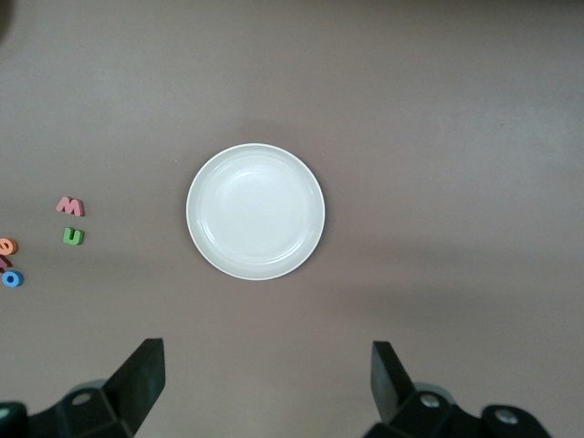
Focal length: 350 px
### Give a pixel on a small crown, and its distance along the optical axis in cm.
I can't spot any small crown.

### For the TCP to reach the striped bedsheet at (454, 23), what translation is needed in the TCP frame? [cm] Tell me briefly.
I don't see the striped bedsheet anywhere in the frame.

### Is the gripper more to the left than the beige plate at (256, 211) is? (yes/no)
No.

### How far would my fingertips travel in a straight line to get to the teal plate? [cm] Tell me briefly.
This photo doesn't show any teal plate.

